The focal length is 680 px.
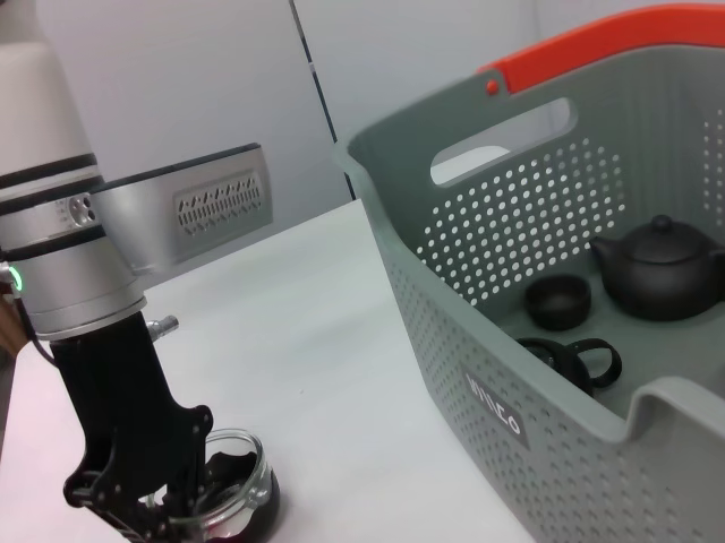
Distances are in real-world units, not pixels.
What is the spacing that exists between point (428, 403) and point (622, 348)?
0.139 metres

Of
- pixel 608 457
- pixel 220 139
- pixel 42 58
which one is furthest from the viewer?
pixel 220 139

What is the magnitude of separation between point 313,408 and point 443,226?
0.167 meters

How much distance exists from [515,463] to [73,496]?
21.8 centimetres

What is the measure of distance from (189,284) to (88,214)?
0.433 metres

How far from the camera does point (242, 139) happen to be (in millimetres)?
899

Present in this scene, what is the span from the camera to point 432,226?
471 mm

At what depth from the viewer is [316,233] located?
762 millimetres

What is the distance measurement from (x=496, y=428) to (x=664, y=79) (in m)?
0.283

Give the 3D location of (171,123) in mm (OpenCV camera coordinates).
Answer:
(-247, -190, 863)

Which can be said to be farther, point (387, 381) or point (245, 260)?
point (245, 260)

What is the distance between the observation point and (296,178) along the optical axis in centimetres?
94.4

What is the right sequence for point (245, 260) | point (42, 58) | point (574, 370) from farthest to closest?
point (245, 260)
point (574, 370)
point (42, 58)

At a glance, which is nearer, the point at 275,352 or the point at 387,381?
the point at 387,381

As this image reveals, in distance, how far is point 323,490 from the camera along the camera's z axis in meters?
0.443

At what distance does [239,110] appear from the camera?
2.900 ft

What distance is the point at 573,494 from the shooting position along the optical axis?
0.283 m

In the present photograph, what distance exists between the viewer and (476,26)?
857mm

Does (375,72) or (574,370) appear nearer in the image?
(574,370)

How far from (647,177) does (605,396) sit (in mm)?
174

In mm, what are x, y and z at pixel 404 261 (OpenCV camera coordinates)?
(18, -7, 344)

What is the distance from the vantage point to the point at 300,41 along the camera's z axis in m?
0.874

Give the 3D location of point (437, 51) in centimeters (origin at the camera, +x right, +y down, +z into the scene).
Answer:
(8.7, -28.6, 87.8)
